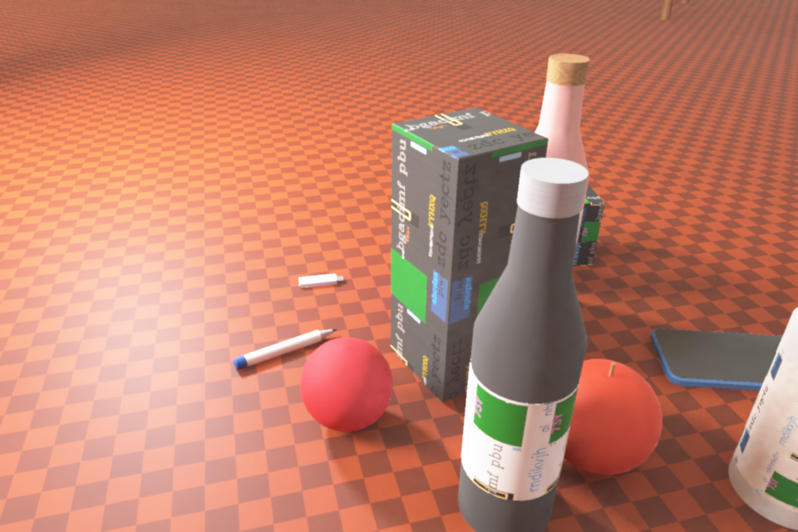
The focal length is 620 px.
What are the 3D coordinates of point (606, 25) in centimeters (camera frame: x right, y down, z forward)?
(60.8, -70.5, 182.8)

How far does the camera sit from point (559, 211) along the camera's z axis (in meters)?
0.279

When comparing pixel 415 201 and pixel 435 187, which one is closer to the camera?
pixel 435 187

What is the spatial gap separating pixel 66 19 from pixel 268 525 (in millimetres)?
1885

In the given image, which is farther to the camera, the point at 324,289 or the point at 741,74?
the point at 741,74

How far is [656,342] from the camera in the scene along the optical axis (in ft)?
1.766

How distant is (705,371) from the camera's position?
0.506m

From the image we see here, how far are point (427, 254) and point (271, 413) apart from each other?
0.169 meters

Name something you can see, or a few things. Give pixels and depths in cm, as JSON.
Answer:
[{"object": "bottle", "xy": [526, 361], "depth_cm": 30.8}, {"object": "pen", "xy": [280, 348], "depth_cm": 52.4}]

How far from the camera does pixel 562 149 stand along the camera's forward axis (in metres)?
0.491

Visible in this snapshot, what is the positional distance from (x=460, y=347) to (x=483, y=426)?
12.2cm

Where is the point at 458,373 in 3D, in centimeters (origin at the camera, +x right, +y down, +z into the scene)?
(4.5, 8.2, 47.6)

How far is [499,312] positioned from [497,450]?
3.28 inches

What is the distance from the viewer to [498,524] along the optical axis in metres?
0.372

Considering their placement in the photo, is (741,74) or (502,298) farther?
(741,74)

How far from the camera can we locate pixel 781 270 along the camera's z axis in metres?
0.657

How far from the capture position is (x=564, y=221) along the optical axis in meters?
0.284

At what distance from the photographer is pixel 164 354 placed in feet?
1.733
